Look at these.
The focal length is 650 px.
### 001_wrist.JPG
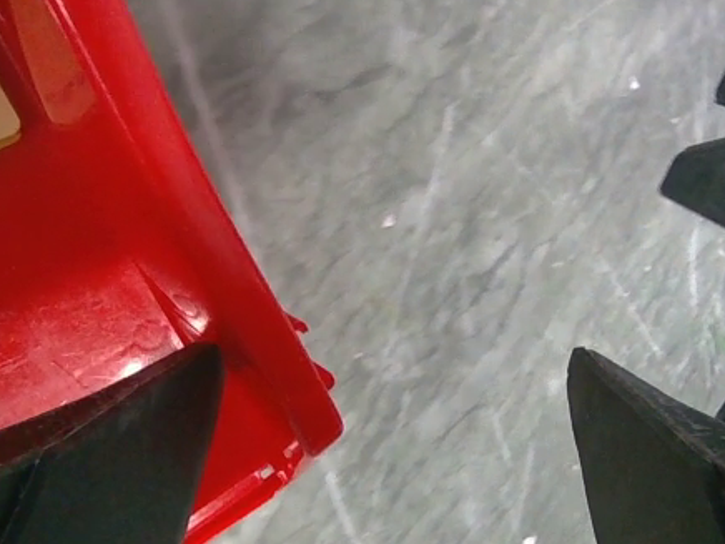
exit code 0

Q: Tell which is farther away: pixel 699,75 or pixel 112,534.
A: Comparing pixel 112,534 and pixel 699,75, the more distant object is pixel 699,75.
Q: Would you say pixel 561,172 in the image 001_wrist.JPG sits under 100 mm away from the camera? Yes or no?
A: No.
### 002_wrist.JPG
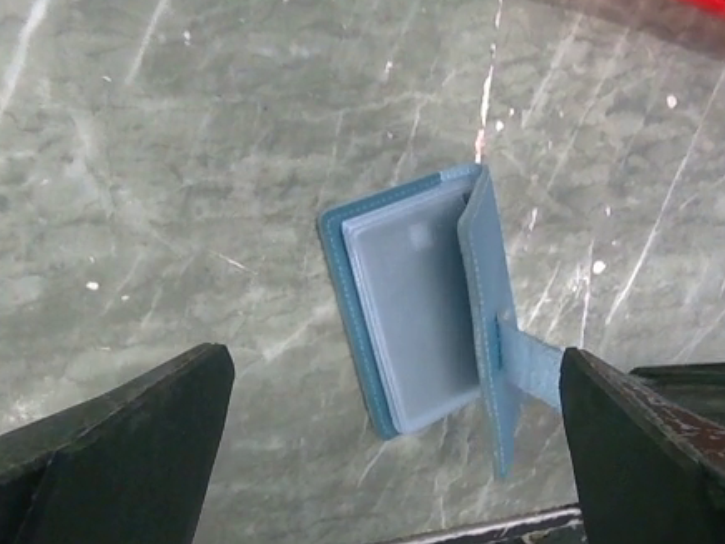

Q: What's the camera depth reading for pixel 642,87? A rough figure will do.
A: Pixel 642,87 sits 316 mm from the camera.
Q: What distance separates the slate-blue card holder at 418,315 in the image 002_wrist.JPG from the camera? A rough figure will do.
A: The distance from the camera to the slate-blue card holder at 418,315 in the image 002_wrist.JPG comes out to 281 mm.
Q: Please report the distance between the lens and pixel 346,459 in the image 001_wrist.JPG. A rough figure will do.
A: Looking through the camera, pixel 346,459 in the image 001_wrist.JPG is about 238 mm away.
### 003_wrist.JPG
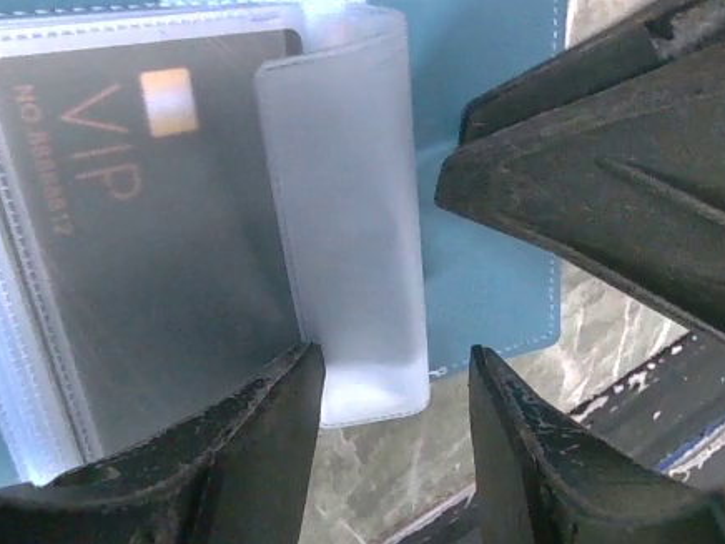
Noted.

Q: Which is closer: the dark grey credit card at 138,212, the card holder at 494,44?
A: Of the dark grey credit card at 138,212 and the card holder at 494,44, the lower depth value goes to the dark grey credit card.
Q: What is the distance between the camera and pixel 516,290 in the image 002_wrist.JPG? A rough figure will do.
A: The estimated depth of pixel 516,290 in the image 002_wrist.JPG from the camera is 306 mm.
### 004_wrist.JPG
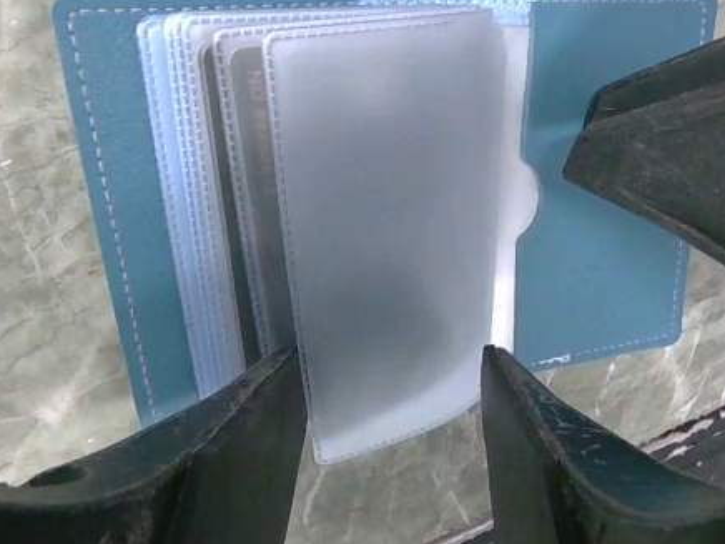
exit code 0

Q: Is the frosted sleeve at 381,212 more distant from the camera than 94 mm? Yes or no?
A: Yes.
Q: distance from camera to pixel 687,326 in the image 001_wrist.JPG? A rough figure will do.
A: The estimated depth of pixel 687,326 in the image 001_wrist.JPG from the camera is 334 mm.
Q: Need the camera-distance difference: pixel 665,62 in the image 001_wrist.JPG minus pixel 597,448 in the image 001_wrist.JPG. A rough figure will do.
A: Behind pixel 597,448 in the image 001_wrist.JPG, at a greater camera distance, sits pixel 665,62 in the image 001_wrist.JPG, by 158 mm.
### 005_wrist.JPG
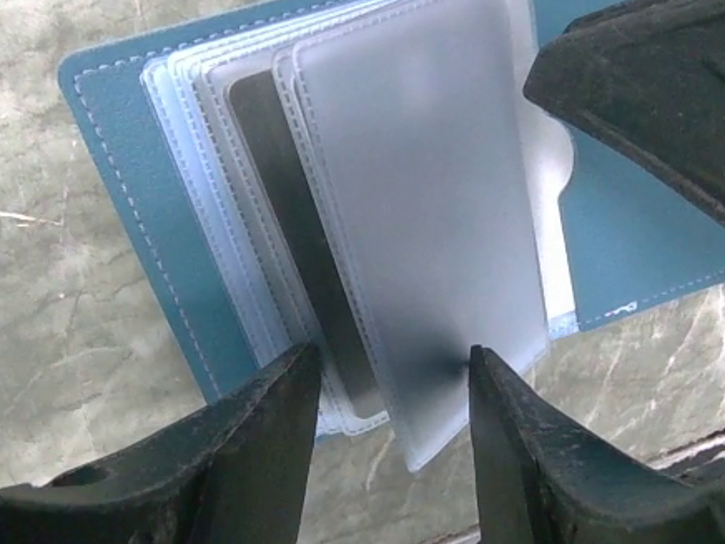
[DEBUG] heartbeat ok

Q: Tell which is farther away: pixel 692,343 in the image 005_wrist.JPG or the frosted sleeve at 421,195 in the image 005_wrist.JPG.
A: Of the two, pixel 692,343 in the image 005_wrist.JPG and the frosted sleeve at 421,195 in the image 005_wrist.JPG, the farther is pixel 692,343 in the image 005_wrist.JPG.
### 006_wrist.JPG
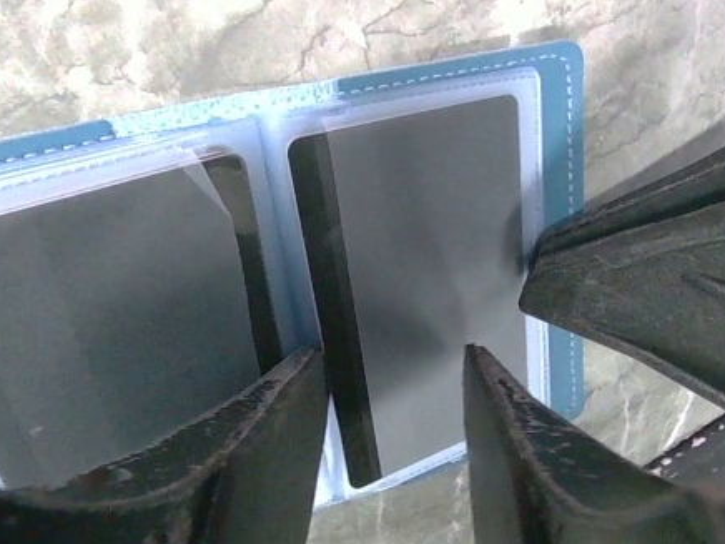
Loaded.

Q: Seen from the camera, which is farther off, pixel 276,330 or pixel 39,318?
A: Depth comparison of pixel 276,330 and pixel 39,318: the farther is pixel 276,330.
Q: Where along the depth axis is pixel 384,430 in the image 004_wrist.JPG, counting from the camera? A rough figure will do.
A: Seen from the camera, pixel 384,430 in the image 004_wrist.JPG lies at a depth of 173 mm.
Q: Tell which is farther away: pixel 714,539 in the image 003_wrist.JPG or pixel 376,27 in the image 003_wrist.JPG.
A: Seen from the camera, of pixel 714,539 in the image 003_wrist.JPG and pixel 376,27 in the image 003_wrist.JPG the further one is pixel 376,27 in the image 003_wrist.JPG.
